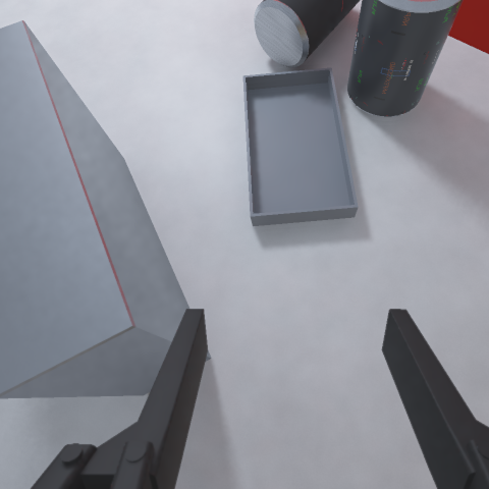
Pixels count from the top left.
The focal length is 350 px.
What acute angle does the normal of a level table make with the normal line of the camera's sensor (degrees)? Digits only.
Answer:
24
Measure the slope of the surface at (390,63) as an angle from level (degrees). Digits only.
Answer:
90
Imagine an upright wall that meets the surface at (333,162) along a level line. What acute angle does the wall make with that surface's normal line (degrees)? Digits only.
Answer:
0
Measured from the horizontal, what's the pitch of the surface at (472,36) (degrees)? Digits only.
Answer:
90
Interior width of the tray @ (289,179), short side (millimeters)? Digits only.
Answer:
84
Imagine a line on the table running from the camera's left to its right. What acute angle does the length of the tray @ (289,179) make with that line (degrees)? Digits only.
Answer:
88
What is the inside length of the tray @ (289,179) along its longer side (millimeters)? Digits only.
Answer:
153
